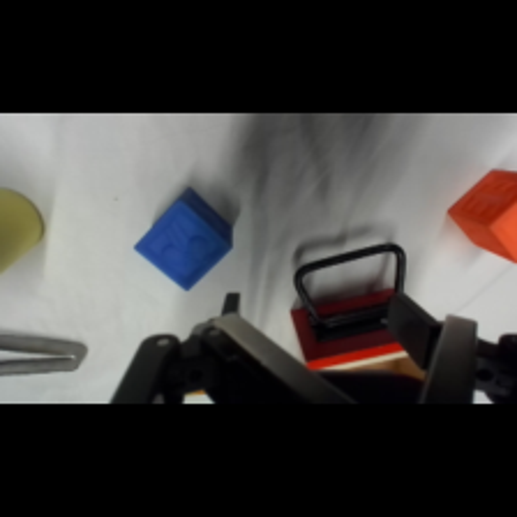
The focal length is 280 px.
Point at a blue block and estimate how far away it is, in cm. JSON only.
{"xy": [185, 241], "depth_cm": 22.5}
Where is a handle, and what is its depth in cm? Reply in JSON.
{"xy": [349, 278], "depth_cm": 30.2}
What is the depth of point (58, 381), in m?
0.327
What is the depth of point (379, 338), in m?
0.241
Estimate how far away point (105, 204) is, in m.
0.257
